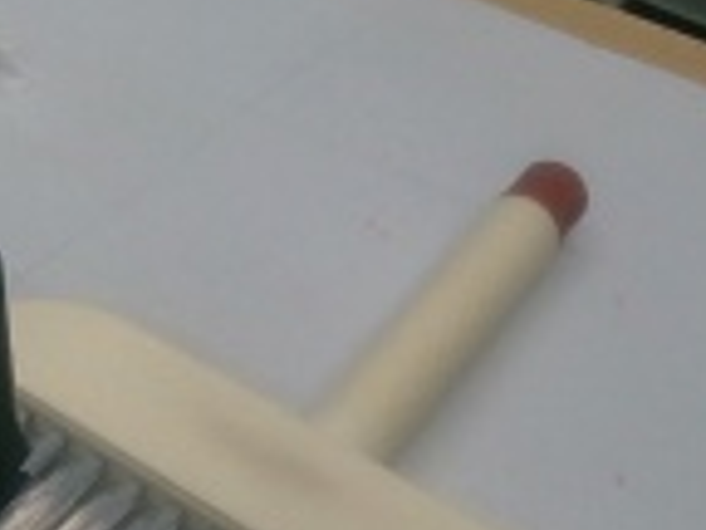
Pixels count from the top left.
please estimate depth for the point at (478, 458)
250 mm

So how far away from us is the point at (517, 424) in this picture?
261 mm

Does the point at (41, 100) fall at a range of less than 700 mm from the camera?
yes

